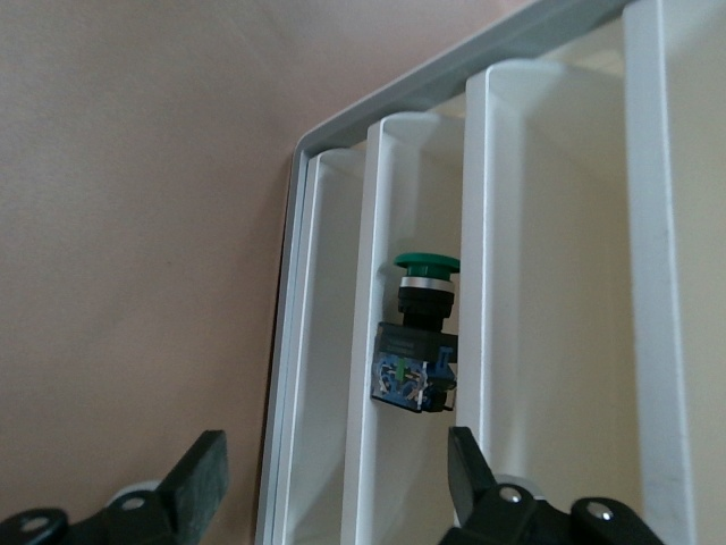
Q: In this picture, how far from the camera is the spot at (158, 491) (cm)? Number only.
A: 11.5
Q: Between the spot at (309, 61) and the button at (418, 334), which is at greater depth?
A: spot at (309, 61)
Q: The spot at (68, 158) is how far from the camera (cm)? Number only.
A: 22.0
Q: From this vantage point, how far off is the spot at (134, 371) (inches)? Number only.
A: 9.2
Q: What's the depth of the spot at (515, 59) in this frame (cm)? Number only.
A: 19.9
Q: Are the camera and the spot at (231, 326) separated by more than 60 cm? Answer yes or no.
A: No
